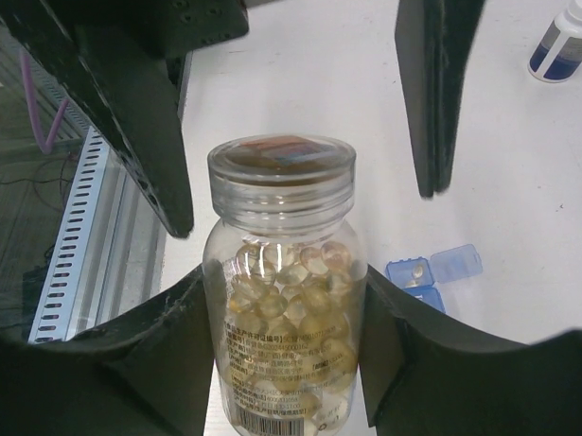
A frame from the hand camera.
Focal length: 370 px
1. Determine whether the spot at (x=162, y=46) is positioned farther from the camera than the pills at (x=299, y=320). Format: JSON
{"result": true}
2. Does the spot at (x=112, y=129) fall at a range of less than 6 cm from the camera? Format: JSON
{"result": false}
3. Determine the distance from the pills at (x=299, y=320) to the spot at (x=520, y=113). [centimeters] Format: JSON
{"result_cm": 45.4}
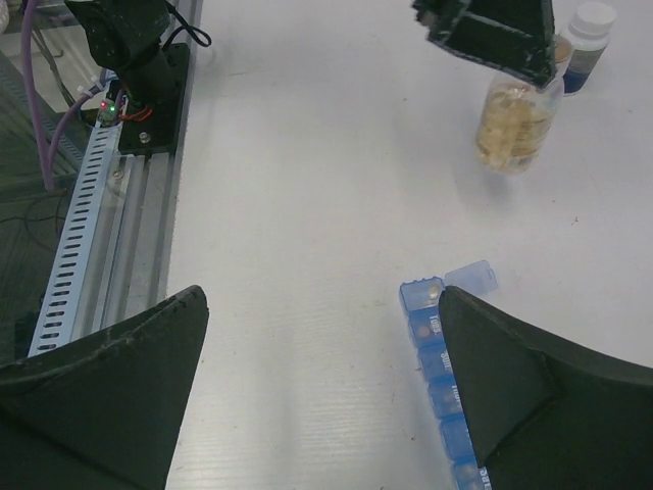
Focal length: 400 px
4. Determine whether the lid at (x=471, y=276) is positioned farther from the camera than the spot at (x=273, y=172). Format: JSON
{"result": false}
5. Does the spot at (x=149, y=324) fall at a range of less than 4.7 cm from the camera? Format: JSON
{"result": false}
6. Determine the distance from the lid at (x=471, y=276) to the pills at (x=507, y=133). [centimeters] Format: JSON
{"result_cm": 11.9}
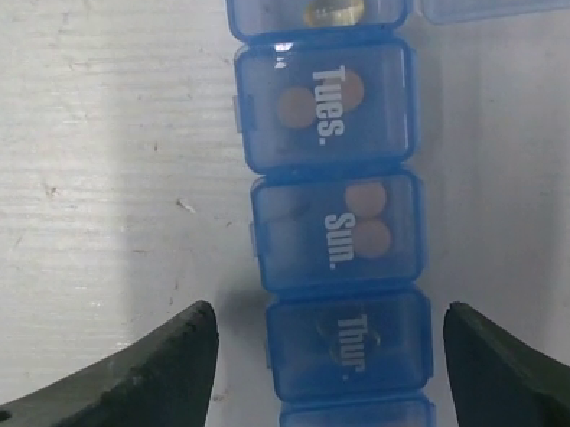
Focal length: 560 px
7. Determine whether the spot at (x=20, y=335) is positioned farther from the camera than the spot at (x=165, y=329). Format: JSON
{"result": true}
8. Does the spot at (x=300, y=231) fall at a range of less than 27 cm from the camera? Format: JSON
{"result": true}
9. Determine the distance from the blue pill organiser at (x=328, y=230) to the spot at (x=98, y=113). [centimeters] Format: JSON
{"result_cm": 6.7}
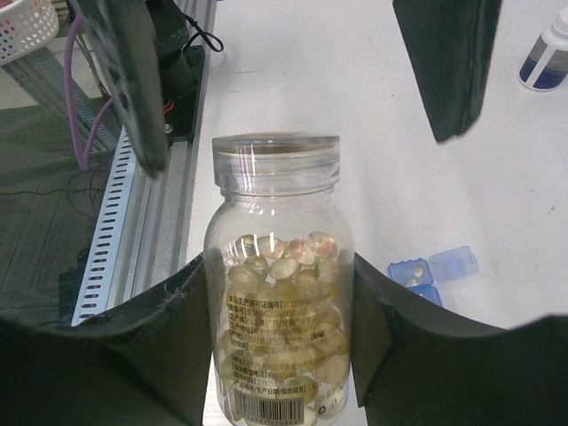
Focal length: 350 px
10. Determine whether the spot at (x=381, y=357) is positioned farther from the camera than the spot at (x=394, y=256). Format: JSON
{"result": false}
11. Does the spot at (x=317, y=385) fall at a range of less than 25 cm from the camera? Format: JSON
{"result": true}
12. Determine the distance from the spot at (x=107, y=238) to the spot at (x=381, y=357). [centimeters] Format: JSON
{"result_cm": 42.3}
